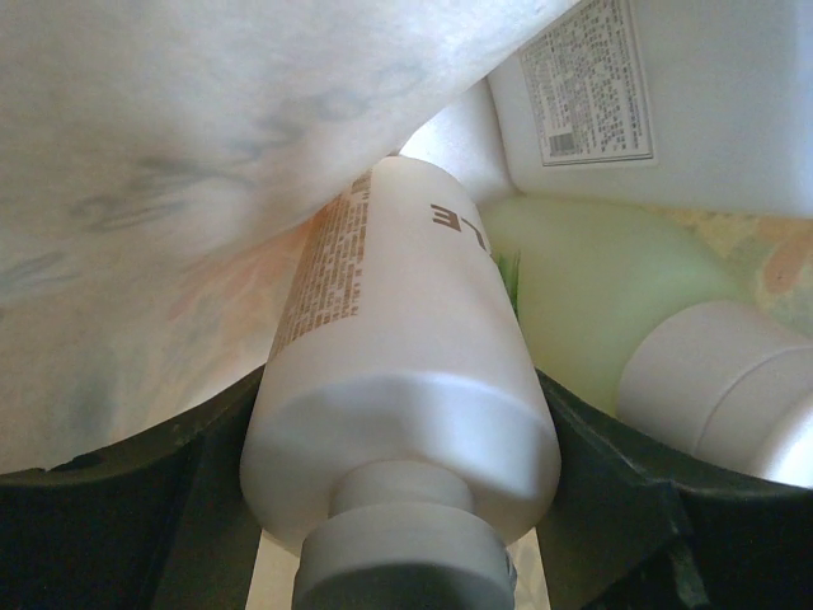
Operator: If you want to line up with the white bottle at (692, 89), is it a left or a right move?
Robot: Right.
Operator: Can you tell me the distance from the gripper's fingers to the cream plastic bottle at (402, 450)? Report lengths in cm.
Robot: Approximately 6.1 centimetres.
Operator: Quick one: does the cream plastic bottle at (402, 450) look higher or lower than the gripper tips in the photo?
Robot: Lower.
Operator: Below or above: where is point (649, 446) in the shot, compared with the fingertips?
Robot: Below.
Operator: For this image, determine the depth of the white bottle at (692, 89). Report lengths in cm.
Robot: Approximately 10.7 centimetres.
